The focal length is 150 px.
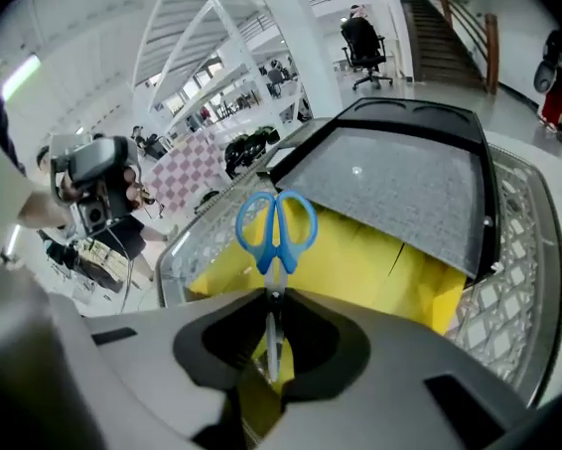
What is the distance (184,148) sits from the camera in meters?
0.997

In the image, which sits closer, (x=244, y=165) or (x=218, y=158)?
(x=218, y=158)

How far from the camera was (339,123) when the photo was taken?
18.5cm

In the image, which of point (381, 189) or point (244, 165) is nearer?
point (381, 189)

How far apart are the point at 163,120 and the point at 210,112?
1.900 m

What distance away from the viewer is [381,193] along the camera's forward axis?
10.9 cm

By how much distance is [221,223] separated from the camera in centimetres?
30.0

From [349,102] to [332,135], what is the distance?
1876 mm

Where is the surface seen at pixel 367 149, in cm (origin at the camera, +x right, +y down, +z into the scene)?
(9.8, -8.4, 14.3)

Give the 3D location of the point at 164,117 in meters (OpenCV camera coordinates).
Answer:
(-3.988, -3.612, 3.582)

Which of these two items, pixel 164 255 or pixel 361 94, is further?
pixel 361 94

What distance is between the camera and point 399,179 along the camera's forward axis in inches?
4.27

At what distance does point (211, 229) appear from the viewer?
30.1 centimetres

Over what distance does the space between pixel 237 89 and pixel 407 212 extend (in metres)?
3.862

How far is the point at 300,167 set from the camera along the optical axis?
171 millimetres

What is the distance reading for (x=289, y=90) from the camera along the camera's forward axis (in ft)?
3.834

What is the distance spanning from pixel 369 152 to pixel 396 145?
3.4cm

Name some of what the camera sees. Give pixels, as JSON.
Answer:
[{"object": "scissors", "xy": [277, 237]}, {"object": "yellow box", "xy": [390, 268]}]
